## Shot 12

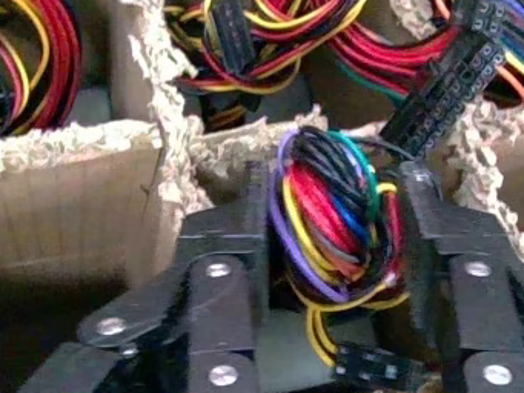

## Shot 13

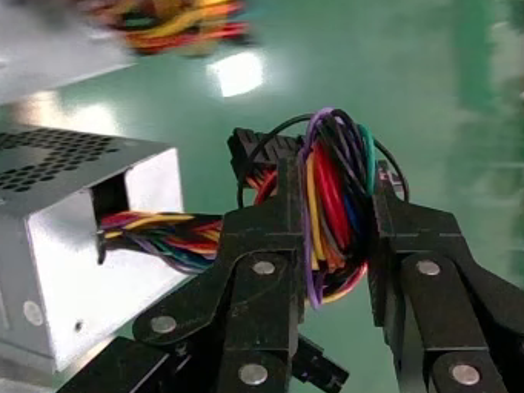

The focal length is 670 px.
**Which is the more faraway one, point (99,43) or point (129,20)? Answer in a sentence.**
Point (99,43) is further away.

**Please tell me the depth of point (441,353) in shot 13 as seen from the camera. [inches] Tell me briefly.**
Roughly 3.6 inches from the viewpoint.

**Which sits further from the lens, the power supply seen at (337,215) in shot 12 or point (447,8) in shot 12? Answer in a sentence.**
Point (447,8) in shot 12 is further away.

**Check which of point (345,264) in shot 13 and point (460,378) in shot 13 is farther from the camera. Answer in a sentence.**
That's point (345,264) in shot 13.

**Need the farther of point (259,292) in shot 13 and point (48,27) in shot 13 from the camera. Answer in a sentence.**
Point (48,27) in shot 13 is the farther one.

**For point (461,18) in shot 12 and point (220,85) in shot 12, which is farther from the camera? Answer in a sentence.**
The more distant is point (220,85) in shot 12.

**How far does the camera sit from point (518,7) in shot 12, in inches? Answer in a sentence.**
It's roughly 7.6 inches from the lens.

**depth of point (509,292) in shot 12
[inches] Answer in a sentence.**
Its depth is about 4.0 inches.

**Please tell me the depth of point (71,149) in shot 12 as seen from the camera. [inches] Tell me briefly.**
Close to 7.1 inches.

